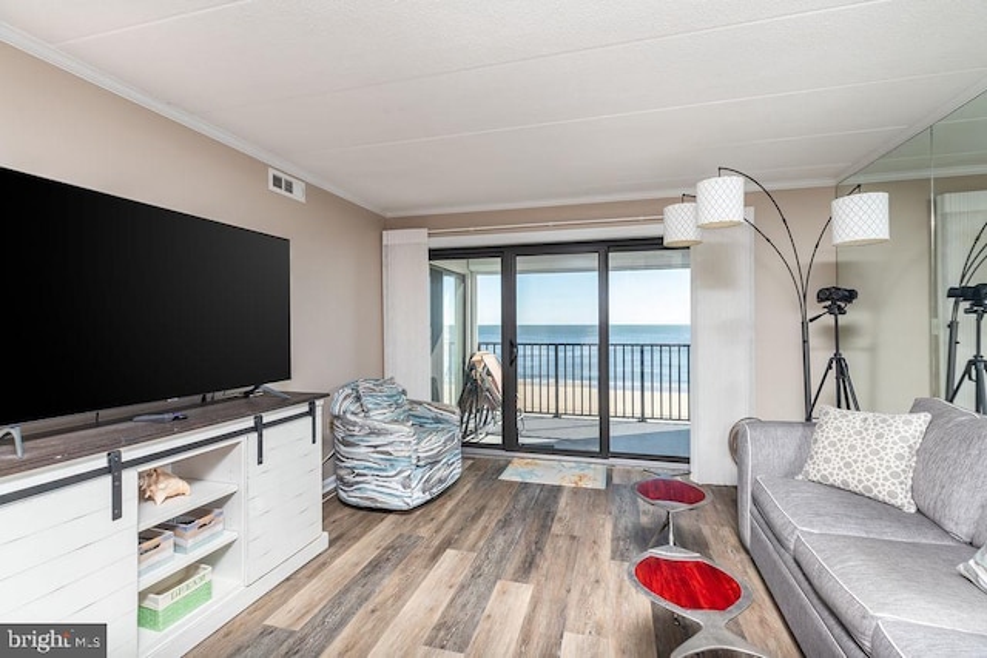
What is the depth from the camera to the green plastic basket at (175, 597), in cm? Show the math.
Opposite edges: (138, 621), (212, 577)
Real size parallel to the image plane ≈ 34.4 cm
Size in the image = √((212 − 138)² + (621 − 577)²) = 86 px
Focal length ≈ 440 px
Distance = focal length × real size / size in the image = 440 × 34.4 / 86 = 176.0 cm
